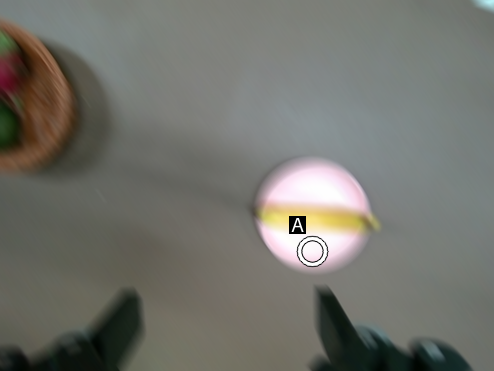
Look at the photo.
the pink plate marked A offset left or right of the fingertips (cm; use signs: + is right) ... +14
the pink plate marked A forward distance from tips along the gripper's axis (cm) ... 40
